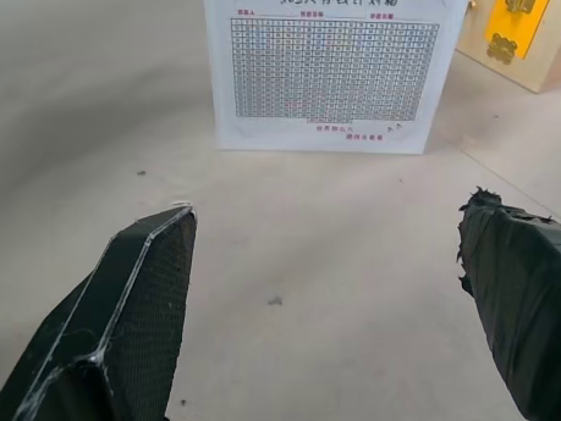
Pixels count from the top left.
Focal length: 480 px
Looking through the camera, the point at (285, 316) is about 27.5 cm away.
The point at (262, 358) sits 25.8 cm from the camera.
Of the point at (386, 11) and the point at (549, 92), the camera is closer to the point at (386, 11).
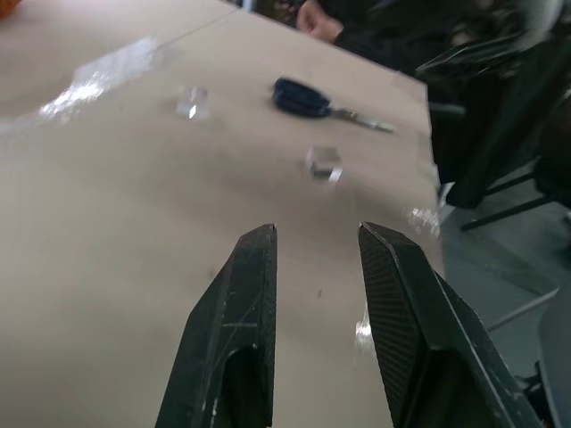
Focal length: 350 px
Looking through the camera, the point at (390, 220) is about 31.2 cm away.
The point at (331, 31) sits 75.3 cm from the camera.
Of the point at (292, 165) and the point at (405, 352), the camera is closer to the point at (405, 352).
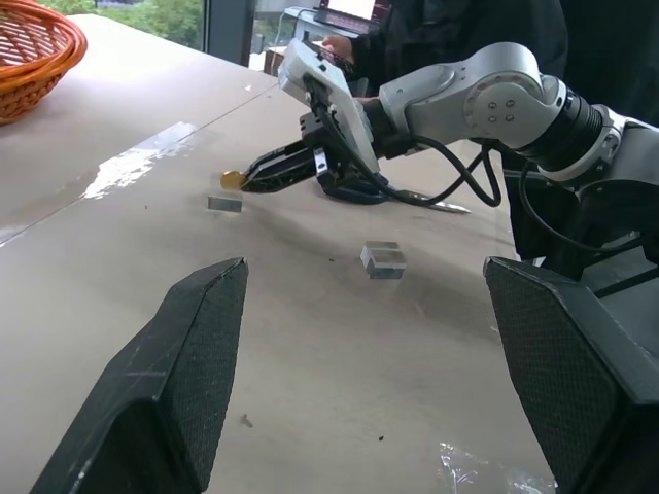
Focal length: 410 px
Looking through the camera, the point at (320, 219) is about 38.0 cm away.
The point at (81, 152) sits 36.3 cm from the camera.
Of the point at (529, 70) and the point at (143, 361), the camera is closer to the point at (143, 361).
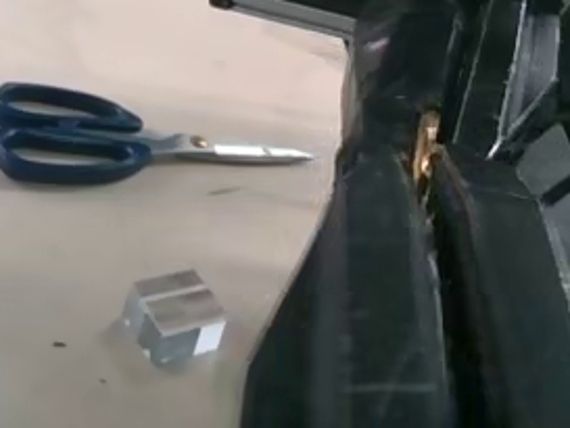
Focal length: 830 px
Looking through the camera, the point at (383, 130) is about 9.9 cm away.
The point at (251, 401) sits 6.5 cm from the camera.
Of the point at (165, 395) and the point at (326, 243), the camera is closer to the point at (326, 243).
